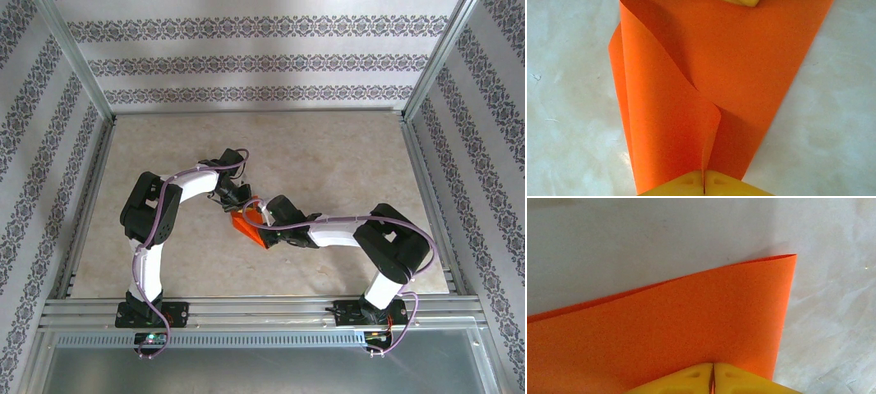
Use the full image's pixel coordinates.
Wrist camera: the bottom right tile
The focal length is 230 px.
On which side, left or right, of the fingers is the paper @ [674, 322]? Answer in a sentence. That's left.
How far is the paper @ [674, 322] from where the picture was taken? Answer in a sentence. That's 2.8 inches.
